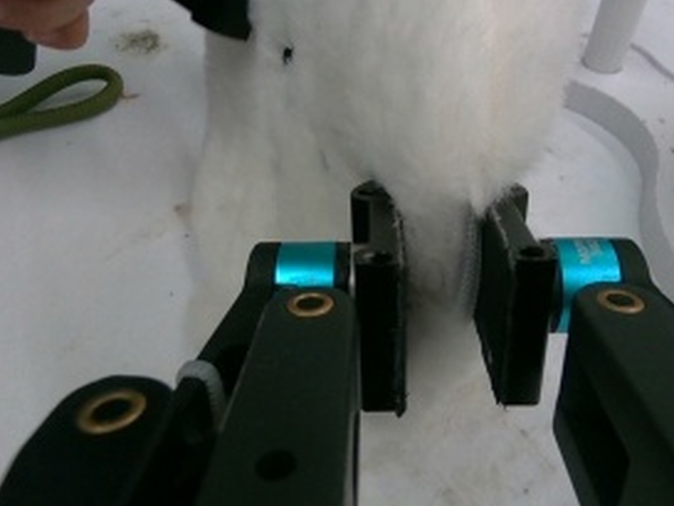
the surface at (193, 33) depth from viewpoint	12.6 inches
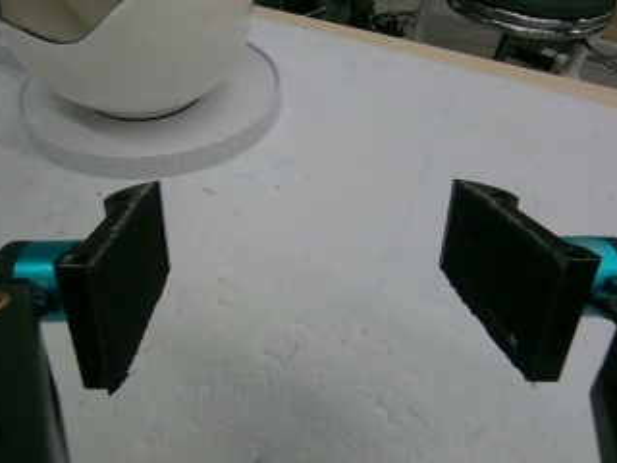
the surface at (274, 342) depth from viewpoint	6.5 inches
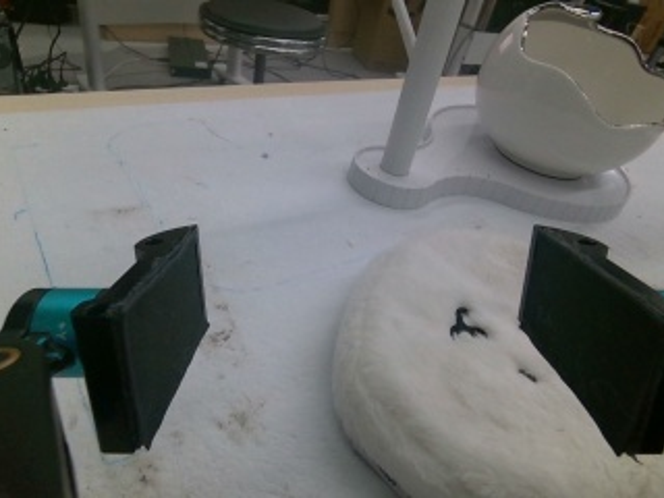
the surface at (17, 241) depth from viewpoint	8.2 inches
